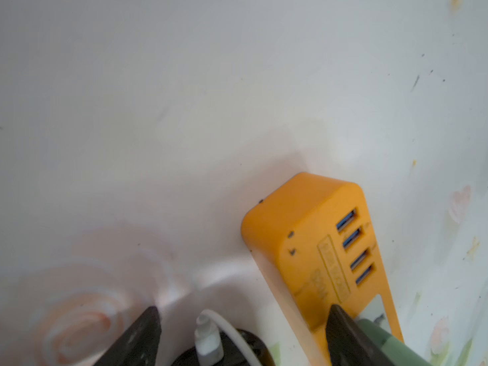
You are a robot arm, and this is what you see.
Relative to the TCP, is the white plug @ (209,348) off to the right? Answer yes or no. Answer: no
